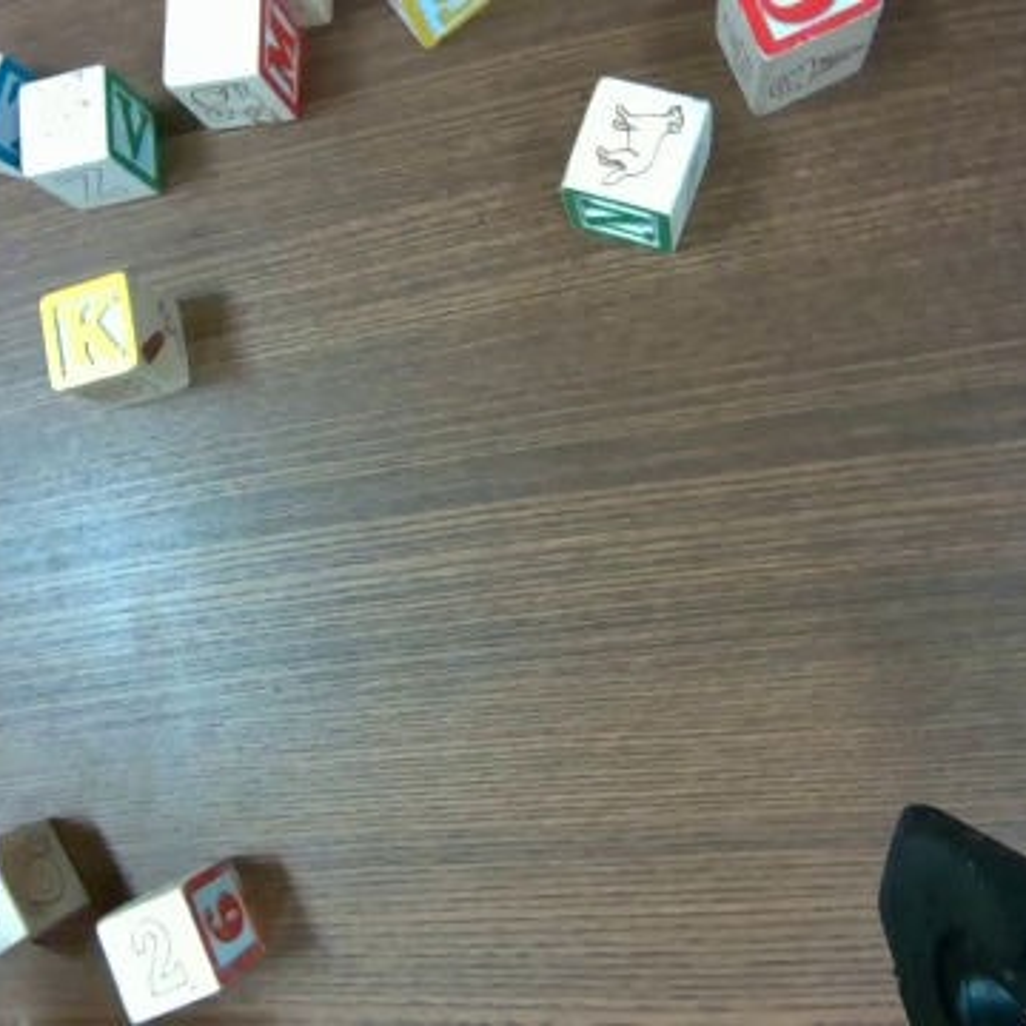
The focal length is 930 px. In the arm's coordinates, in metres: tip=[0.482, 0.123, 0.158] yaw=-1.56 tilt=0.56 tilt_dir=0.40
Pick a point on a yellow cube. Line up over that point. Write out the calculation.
Yellow cube: at (115, 346)
Spot straight below the gripper: (579, 689)
Gap right in the picture ≈ -0.129 m
Gap up in the picture ≈ 0.096 m
Picture right, in the arm's axes = (cos(yaw), sin(yaw)) = (cos(-1.56), sin(-1.56)) = (0.011, -1.000)
Picture up, in the arm's axes = (-sin(yaw), cos(yaw)) = (1.000, 0.011)
Move = gap right · picture right + gap up · picture up = -0.129 · (0.011, -1.000) + 0.096 · (1.000, 0.011) = (0.095, 0.130) m
Goal = tip + move = (0.482, 0.123) + (0.095, 0.130) = (0.577, 0.253) m
Length of the move = √(0.095² + 0.130²) = 0.161 m
Lined up to begin with (within 0.02 m)? 0.161 ≥ 0.02, so no
